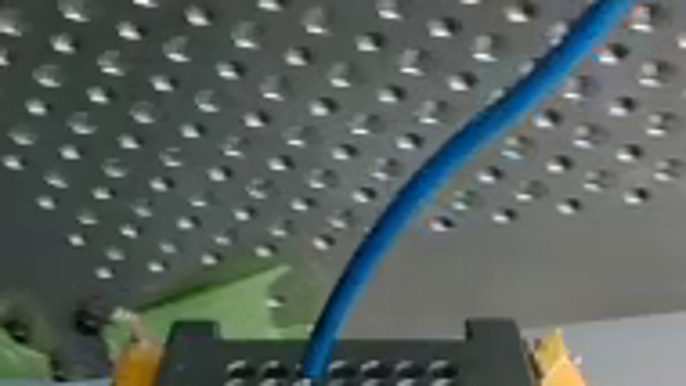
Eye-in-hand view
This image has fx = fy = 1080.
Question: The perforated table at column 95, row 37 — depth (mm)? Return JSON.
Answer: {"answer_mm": 295}

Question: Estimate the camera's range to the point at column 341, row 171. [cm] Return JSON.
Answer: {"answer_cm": 33.2}

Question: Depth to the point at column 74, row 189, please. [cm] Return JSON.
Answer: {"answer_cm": 34.6}

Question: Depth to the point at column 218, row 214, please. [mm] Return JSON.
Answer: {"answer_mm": 352}

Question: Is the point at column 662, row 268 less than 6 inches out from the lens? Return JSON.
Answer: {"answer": false}

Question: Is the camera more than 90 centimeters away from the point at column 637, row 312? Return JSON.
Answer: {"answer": false}

